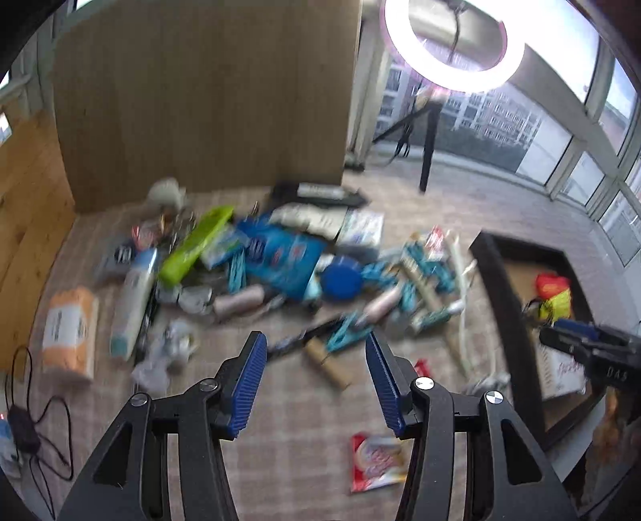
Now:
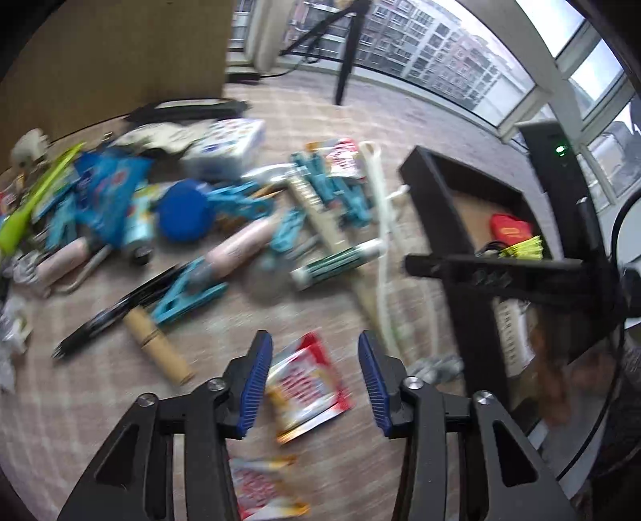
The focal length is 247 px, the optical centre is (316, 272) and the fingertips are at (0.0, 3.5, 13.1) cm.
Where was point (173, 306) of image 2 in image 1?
[341, 340]
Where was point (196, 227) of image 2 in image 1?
[353, 291]
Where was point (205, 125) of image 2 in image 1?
[341, 213]
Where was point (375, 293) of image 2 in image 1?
[458, 336]
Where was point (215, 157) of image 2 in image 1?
[363, 246]
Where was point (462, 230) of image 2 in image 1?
[512, 293]
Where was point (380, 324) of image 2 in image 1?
[461, 358]
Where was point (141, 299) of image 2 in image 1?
[315, 334]
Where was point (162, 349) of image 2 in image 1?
[333, 367]
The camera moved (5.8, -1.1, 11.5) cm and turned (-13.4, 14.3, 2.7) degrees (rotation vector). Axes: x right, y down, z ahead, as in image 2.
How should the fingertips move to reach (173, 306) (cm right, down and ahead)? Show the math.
Match in image 1: (341, 340)
Lens distortion: too large to triangulate
Depth: about 14.2 cm
Right of the camera: about -9.5 cm
Down from the camera: about 2.3 cm
From the fingertips = (right, down, depth) - fingertips = (-9.5, 2.3, 14.2) - (0.0, 3.5, 13.1) = (-9.5, -1.2, 1.1) cm
Would the fingertips close on that exact spot? no
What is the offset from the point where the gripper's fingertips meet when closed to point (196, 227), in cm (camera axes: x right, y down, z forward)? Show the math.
Match in image 1: (353, 291)
Lens distortion: too large to triangulate
Depth: about 16.2 cm
Right of the camera: about -8.7 cm
Down from the camera: about -3.2 cm
From the fingertips = (right, down, depth) - fingertips = (-8.7, -3.2, 16.2) - (0.0, 3.5, 13.1) = (-8.7, -6.7, 3.1) cm
Would the fingertips close on that exact spot? no
